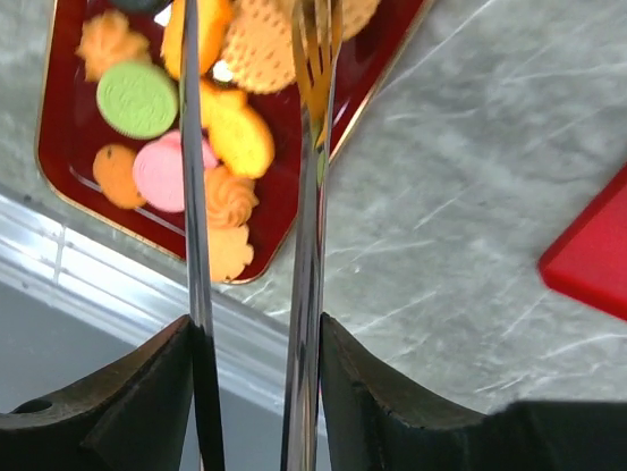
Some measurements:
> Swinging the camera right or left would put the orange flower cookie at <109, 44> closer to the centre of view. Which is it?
Left
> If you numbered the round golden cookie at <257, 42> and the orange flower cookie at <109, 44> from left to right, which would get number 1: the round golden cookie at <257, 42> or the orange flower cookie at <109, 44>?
The orange flower cookie
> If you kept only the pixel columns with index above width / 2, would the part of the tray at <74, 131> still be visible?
No
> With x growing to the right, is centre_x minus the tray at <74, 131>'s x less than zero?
No
